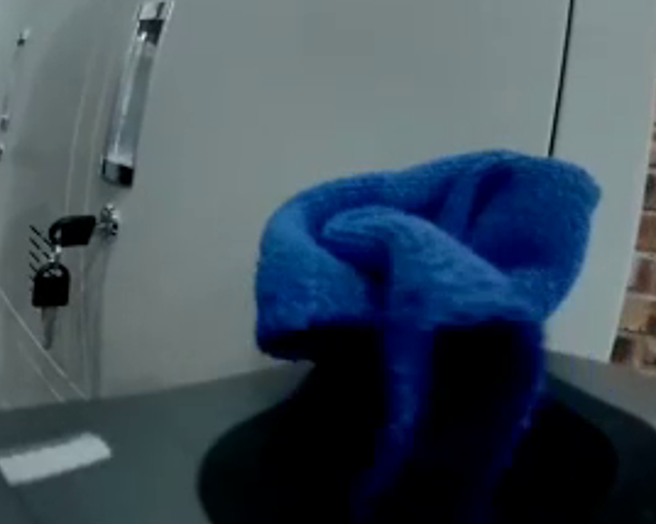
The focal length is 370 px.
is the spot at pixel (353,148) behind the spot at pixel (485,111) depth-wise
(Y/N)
Y
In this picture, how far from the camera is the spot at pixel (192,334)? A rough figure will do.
Around 0.20 metres
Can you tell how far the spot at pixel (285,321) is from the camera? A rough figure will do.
Around 0.08 metres
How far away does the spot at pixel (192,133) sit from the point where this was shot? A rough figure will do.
Around 0.18 metres
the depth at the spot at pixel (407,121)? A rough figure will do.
Around 0.12 metres
